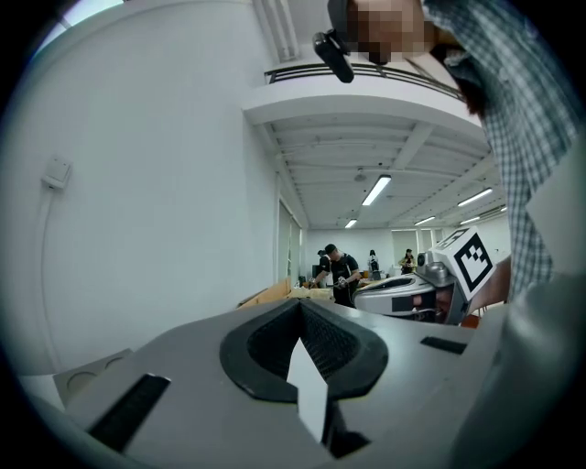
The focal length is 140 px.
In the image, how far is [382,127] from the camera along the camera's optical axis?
131.2 centimetres

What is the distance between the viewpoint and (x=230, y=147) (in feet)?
2.939

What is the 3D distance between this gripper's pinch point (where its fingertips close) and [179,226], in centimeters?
70.6

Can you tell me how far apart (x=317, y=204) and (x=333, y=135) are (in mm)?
2359

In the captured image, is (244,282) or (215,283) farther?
(244,282)

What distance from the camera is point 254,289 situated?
126.2 centimetres

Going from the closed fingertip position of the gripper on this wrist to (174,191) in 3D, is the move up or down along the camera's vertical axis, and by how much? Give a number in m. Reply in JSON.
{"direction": "up", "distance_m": 0.242}

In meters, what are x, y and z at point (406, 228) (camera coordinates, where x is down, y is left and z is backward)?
(-0.157, -4.106, -4.331)

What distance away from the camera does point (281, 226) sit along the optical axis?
308.1 cm

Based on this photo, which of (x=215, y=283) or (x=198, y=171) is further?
(x=215, y=283)

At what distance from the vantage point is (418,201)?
3106 mm

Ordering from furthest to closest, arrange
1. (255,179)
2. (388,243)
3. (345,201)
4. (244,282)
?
1. (388,243)
2. (345,201)
3. (255,179)
4. (244,282)

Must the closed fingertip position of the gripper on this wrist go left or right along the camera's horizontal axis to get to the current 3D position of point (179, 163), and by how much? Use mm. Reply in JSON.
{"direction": "left", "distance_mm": 568}

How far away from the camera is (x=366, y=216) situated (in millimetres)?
4400

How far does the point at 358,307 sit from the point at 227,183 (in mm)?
1048

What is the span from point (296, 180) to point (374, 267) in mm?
4098

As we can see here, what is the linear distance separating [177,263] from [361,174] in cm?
225.9

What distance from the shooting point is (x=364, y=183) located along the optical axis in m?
2.650

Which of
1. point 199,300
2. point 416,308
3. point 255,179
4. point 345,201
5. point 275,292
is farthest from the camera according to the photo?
point 345,201

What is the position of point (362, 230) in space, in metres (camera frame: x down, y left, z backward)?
(-0.090, -2.454, -4.863)

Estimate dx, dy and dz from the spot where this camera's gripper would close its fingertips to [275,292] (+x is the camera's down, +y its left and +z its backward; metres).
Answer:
(0.717, 0.277, -1.573)

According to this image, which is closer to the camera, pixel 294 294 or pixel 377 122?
pixel 377 122

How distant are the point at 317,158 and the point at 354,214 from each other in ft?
9.802

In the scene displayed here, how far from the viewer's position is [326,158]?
202.3cm

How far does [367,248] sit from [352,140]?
4.042 metres

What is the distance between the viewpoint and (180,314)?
482 mm

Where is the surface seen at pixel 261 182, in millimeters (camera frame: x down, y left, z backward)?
(-580, 401, -1523)
